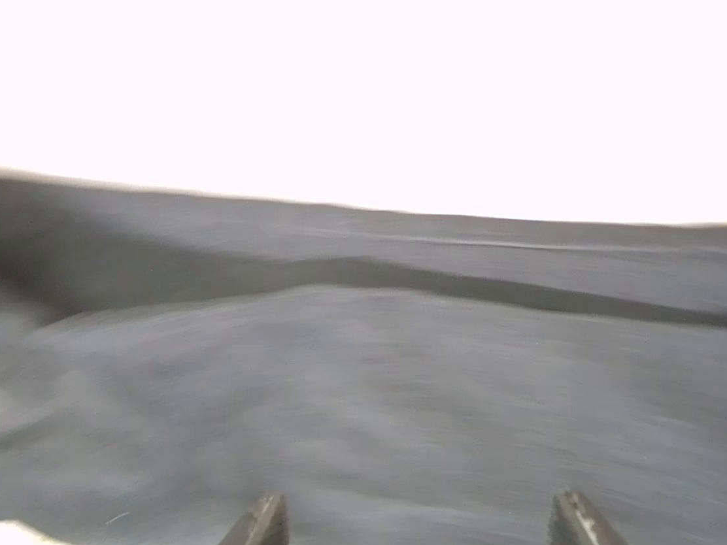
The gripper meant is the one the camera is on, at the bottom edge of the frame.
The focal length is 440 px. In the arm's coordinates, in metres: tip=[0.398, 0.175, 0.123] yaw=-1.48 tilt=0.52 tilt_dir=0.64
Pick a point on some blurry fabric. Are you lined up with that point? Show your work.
Blurry fabric: at (471, 392)
Going straight down, the gripper lands at: (482, 387)
Gap right in the picture: about -0.005 m
Gap up in the picture: about -0.003 m
Picture right, in the arm's axes = (cos(yaw), sin(yaw)) = (cos(-1.48), sin(-1.48)) = (0.091, -0.996)
Picture up, in the arm's axes = (-sin(yaw), cos(yaw)) = (0.996, 0.091)
Move = gap right * picture right + gap up * picture up = -0.005 * (0.091, -0.996) + (-0.003) * (0.996, 0.091) = (-0.003, 0.005) m
Target = tip + move = (0.398, 0.175) + (-0.003, 0.005) = (0.395, 0.180) m
Length of the move = sqrt((-0.003)^2 + 0.005^2) = 0.006 m
Lined up (within 0.02 m)? 0.006 < 0.02, so yes
